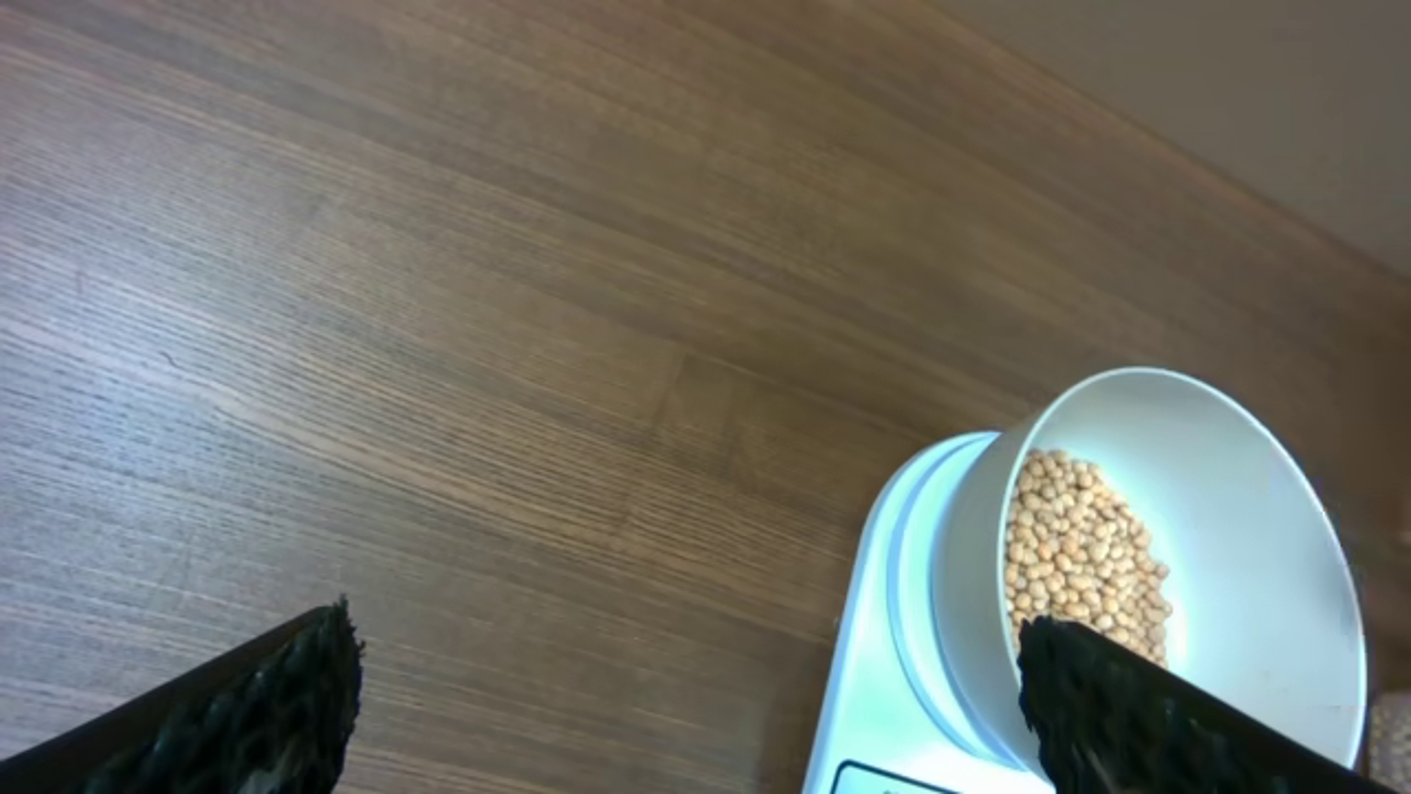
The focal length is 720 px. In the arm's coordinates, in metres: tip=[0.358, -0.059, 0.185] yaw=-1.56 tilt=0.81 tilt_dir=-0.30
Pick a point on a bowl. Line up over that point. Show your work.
Bowl: pixel (1266, 647)
Where the gripper would land: (547, 634)
Gap right in the picture ≈ 0.281 m
Gap up in the picture ≈ -0.004 m
Picture right, in the arm's axes = (cos(yaw), sin(yaw)) = (cos(-1.56), sin(-1.56)) = (0.011, -1.000)
Picture up, in the arm's axes = (-sin(yaw), cos(yaw)) = (1.000, 0.011)
Move = gap right × picture right + gap up × picture up = 0.281 × (0.011, -1.000) + (-0.004) × (1.000, 0.011) = (-0.001, -0.281) m
Goal = tip + move = (0.358, -0.059) + (-0.001, -0.281) = (0.357, -0.340) m
Length of the move = √((-0.001)² + (-0.281)²) = 0.281 m
Already lined up (within 0.02 m)? 0.281 ≥ 0.02, so no
